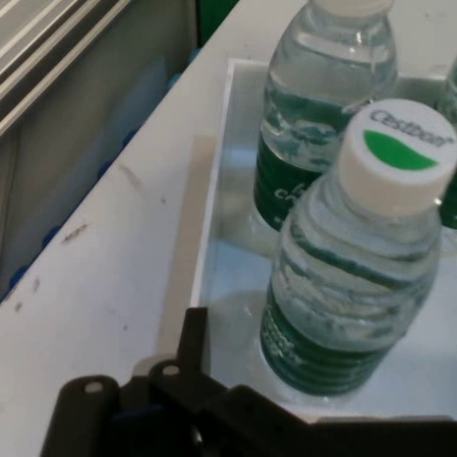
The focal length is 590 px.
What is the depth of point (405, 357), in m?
0.330
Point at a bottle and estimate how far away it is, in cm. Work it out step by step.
Location: (357, 262)
Edges: (282, 228), (436, 266)
Size in the image = √((436 − 282)² + (266 − 228)²) = 159 px
Real size ≈ 5.6 cm
Depth = focal length × real size ÷ size in the image = 590 × 5.6 ÷ 159 = 20.8 cm
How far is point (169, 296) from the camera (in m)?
0.352
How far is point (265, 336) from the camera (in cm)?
28.4
